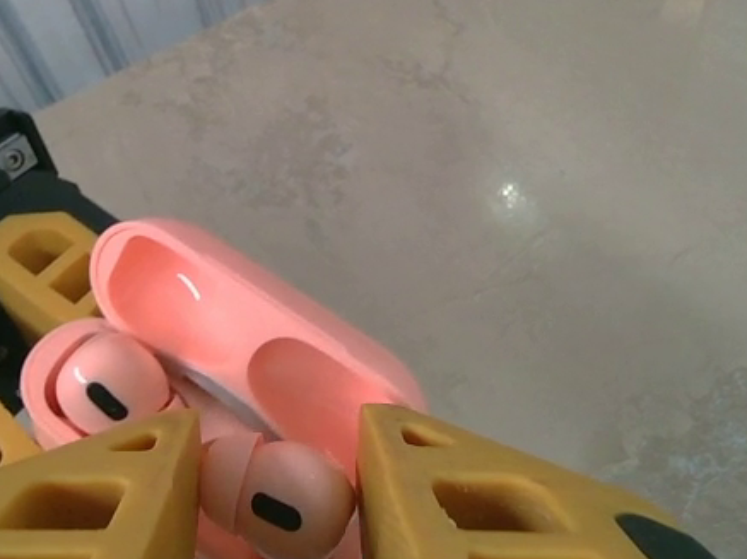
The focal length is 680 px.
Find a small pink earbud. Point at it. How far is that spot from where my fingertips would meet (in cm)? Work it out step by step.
Where the fingertips would meet: at (281, 437), depth ≈ 9.4 cm
Small pink earbud: at (111, 382), depth ≈ 9.9 cm
Forward = object depth − fingertip depth = 9.9 − 9.4 = 0.5 cm
Right of the fingertips ≈ -2.5 cm
Down from the fingertips ≈ -0.6 cm
Straight-line distance = √(forward² + right² + down²) = √(0.5² + (-2.5)² + (-0.6)²) = 2.6 cm
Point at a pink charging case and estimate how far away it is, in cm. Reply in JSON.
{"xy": [224, 325], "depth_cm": 10.5}
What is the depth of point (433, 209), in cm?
45.0
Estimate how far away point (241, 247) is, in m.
0.46
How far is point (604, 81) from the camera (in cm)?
49.4
